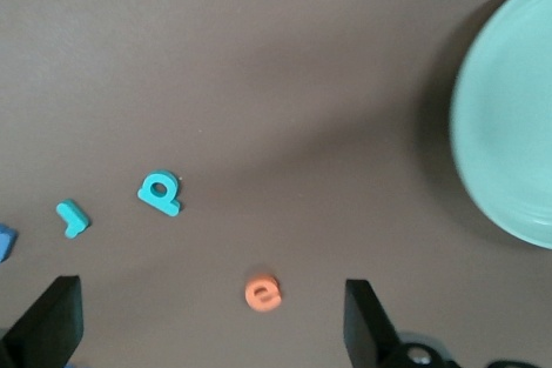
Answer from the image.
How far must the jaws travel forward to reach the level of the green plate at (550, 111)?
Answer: Roughly 15.2 cm.
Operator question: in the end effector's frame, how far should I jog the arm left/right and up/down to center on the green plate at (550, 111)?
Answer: Right by 22.1 cm, then up by 5.1 cm.
